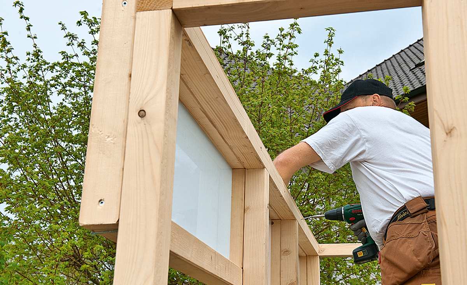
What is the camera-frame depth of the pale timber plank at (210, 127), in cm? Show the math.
Edges: (179, 81), (240, 168)
True size across the line of sight ~ 38.5 cm
Apparent size = sqrt((240 - 179)**2 + (168 - 81)**2) = 106 px
Focal length ~ 500 px
Distance = focal length * true size / apparent size = 500 * 38.5 / 106 = 181.6 cm
